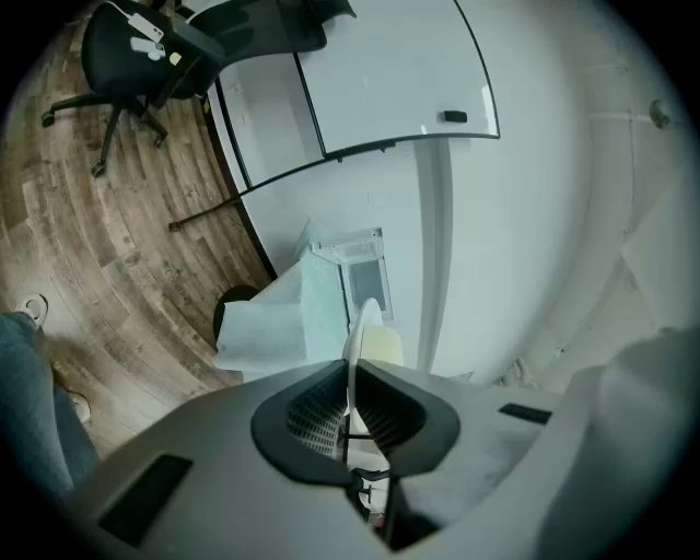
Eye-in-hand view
Input: Less than 200 centimeters from the camera: is that where the surface at [440, 195] is? Answer yes or no.
Output: yes
Input: I'd like the distance from the camera to the surface at [415, 321].
Output: 162.3 centimeters
Input: At what distance from the camera does the surface at [243, 222] appear?
Output: 115.4 centimeters
Input: camera to the surface at [225, 278] distance pls
Output: 98.3 centimeters
Input: what is distance of the surface at [350, 179] to the camera
Output: 96.4 centimeters
Input: I want to know how far the surface at [422, 246] is from the camera.
Output: 118.4 centimeters
Input: distance camera the surface at [310, 304]
Output: 51.9 centimeters
